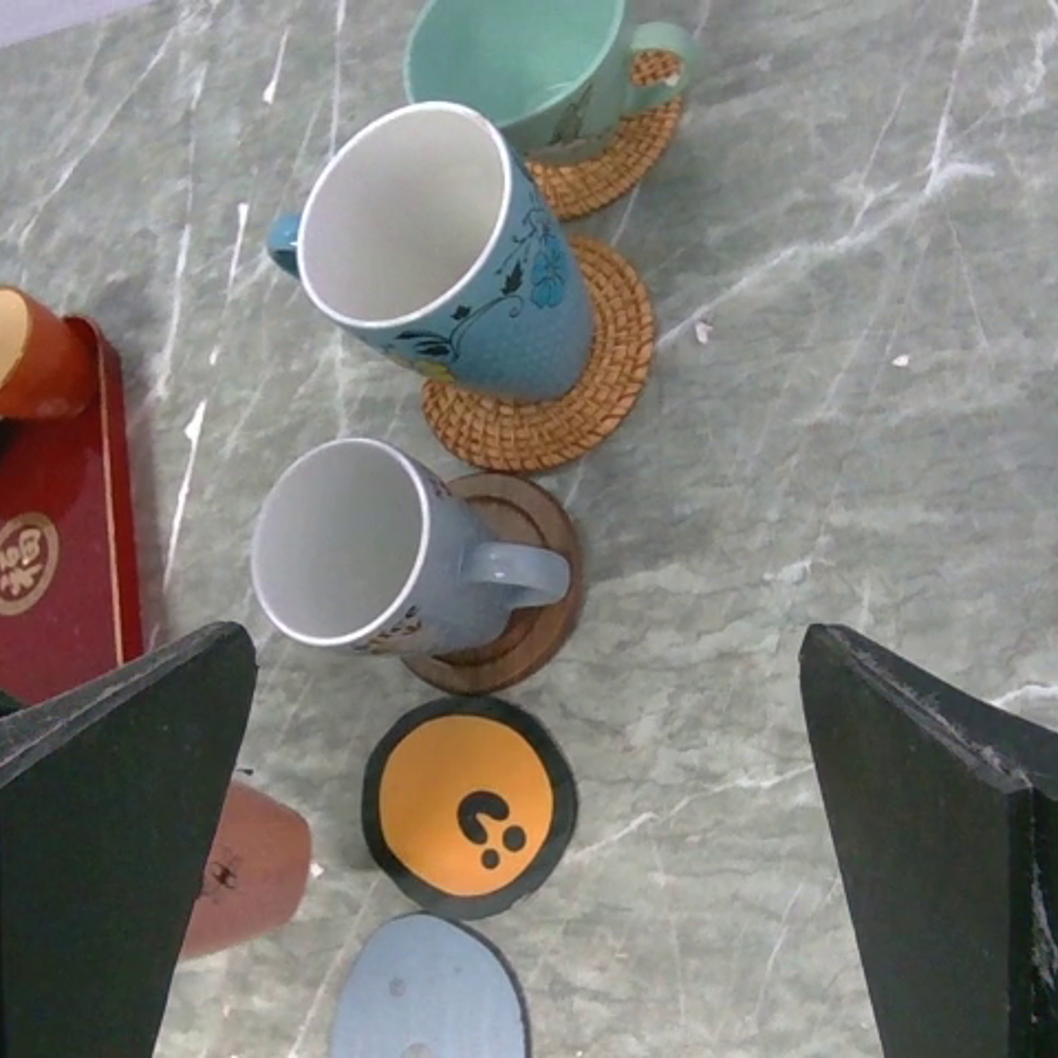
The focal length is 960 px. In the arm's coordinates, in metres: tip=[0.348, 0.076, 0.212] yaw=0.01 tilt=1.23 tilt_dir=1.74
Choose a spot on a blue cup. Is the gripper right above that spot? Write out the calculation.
Blue cup: pixel (424, 252)
Going straight down, the gripper lands at: (793, 750)
Gap right in the image ≈ -0.106 m
Gap up in the image ≈ 0.177 m
Image right, in the arm's axes = (cos(yaw), sin(yaw)) = (cos(0.01), sin(0.01)) = (1.000, 0.010)
Image up, in the arm's axes = (-sin(yaw), cos(yaw)) = (-0.010, 1.000)
Move = gap right × image right + gap up × image up = -0.106 × (1.000, 0.010) + 0.177 × (-0.010, 1.000) = (-0.108, 0.176) m
New position = tip + move = (0.348, 0.076) + (-0.108, 0.176) = (0.240, 0.252) m
Distance to move = √((-0.108)² + 0.176²) = 0.206 m
Lined up (within 0.02 m)? 0.206 ≥ 0.02, so no
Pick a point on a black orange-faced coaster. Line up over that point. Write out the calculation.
Black orange-faced coaster: pixel (470, 792)
Going straight down, the gripper lands at: (793, 750)
Gap right in the image ≈ -0.122 m
Gap up in the image ≈ -0.012 m
Image right, in the arm's axes = (cos(yaw), sin(yaw)) = (cos(0.01), sin(0.01)) = (1.000, 0.010)
Image up, in the arm's axes = (-sin(yaw), cos(yaw)) = (-0.010, 1.000)
Move = gap right × image right + gap up × image up = -0.122 × (1.000, 0.010) + (-0.012) × (-0.010, 1.000) = (-0.122, -0.013) m
New position = tip + move = (0.348, 0.076) + (-0.122, -0.013) = (0.226, 0.063) m
Distance to move = √((-0.122)² + (-0.013)²) = 0.123 m
Lined up before the move (within 0.02 m)? 0.123 ≥ 0.02, so no
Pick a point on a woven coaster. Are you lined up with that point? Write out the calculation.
Woven coaster: pixel (521, 439)
Going straight down, the gripper lands at: (793, 750)
Gap right in the image ≈ -0.100 m
Gap up in the image ≈ 0.127 m
Image right, in the arm's axes = (cos(yaw), sin(yaw)) = (cos(0.01), sin(0.01)) = (1.000, 0.010)
Image up, in the arm's axes = (-sin(yaw), cos(yaw)) = (-0.010, 1.000)
Move = gap right × image right + gap up × image up = -0.100 × (1.000, 0.010) + 0.127 × (-0.010, 1.000) = (-0.101, 0.126) m
New position = tip + move = (0.348, 0.076) + (-0.101, 0.126) = (0.247, 0.202) m
Distance to move = √((-0.101)² + 0.126²) = 0.161 m
Lined up (within 0.02 m)? 0.161 ≥ 0.02, so no
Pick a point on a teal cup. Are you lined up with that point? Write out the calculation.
Teal cup: pixel (527, 60)
Going straight down, the gripper lands at: (793, 750)
Gap right in the image ≈ -0.084 m
Gap up in the image ≈ 0.291 m
Image right, in the arm's axes = (cos(yaw), sin(yaw)) = (cos(0.01), sin(0.01)) = (1.000, 0.010)
Image up, in the arm's axes = (-sin(yaw), cos(yaw)) = (-0.010, 1.000)
Move = gap right × image right + gap up × image up = -0.084 × (1.000, 0.010) + 0.291 × (-0.010, 1.000) = (-0.087, 0.290) m
New position = tip + move = (0.348, 0.076) + (-0.087, 0.290) = (0.261, 0.366) m
Distance to move = √((-0.087)² + 0.290²) = 0.303 m
Lined up (within 0.02 m)? 0.303 ≥ 0.02, so no
